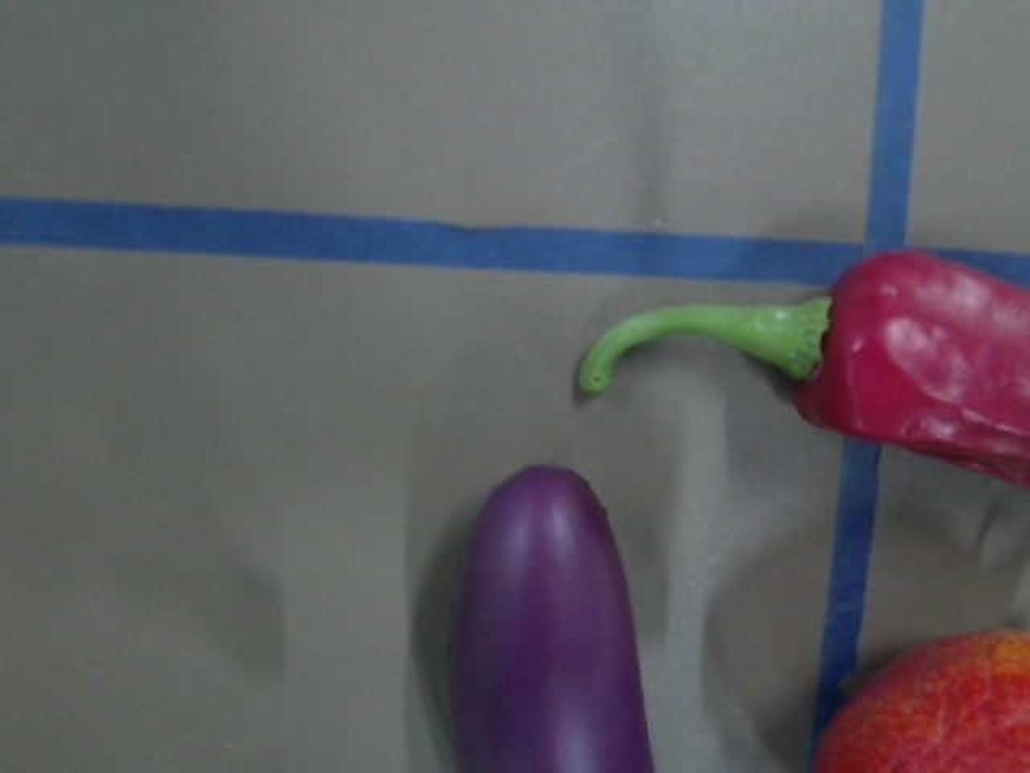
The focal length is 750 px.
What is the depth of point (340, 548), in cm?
18.8
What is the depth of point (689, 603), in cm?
19.7
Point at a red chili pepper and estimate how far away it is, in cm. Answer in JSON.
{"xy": [910, 361], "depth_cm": 16.2}
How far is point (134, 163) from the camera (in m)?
0.172
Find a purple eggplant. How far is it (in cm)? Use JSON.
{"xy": [549, 693], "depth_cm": 15.7}
